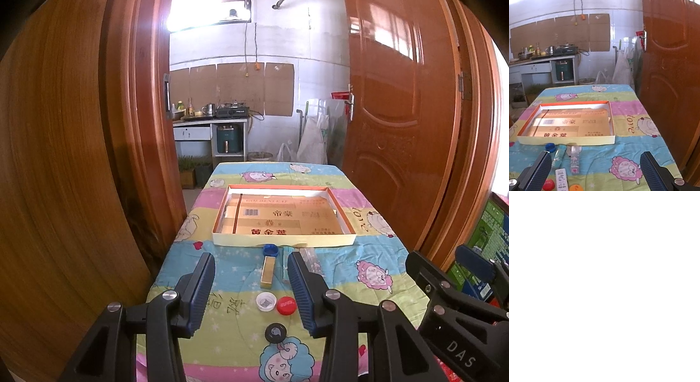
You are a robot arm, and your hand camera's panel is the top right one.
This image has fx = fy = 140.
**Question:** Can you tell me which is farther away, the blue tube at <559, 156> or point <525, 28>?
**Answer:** Point <525, 28>

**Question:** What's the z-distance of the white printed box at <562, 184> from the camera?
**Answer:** Roughly 24.3 cm

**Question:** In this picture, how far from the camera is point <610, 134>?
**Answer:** Roughly 41.9 cm

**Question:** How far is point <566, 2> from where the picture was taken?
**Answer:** Roughly 192.4 cm

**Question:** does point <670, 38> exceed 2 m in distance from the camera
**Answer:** No

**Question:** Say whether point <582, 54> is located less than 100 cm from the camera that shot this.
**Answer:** No

